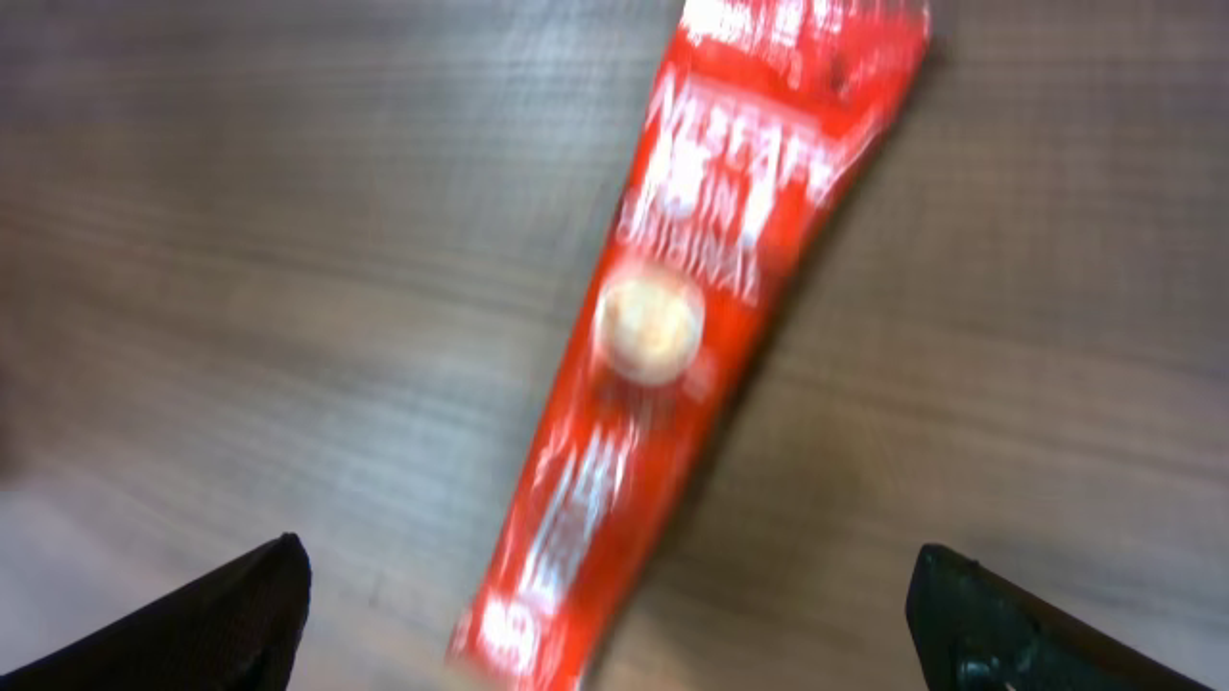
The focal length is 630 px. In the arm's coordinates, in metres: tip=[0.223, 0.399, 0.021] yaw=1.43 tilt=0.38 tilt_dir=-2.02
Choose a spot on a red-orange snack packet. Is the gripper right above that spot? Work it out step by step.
Red-orange snack packet: at (788, 70)
Going straight down, the gripper lands at: (655, 490)
Error right in the image ≈ 0.018 m
Error up in the image ≈ 0.072 m
Image right, in the arm's axes = (cos(yaw), sin(yaw)) = (cos(1.43), sin(1.43)) = (0.140, 0.990)
Image up, in the arm's axes = (-sin(yaw), cos(yaw)) = (-0.990, 0.140)
Move = error right · image right + error up · image up = 0.018 · (0.140, 0.990) + 0.072 · (-0.990, 0.140) = (-0.069, 0.028) m
New position = tip + move = (0.223, 0.399) + (-0.069, 0.028) = (0.154, 0.427) m
Length of the move = √((-0.069)² + 0.028²) = 0.074 m
Lined up (within 0.02 m)? 0.074 ≥ 0.02, so no
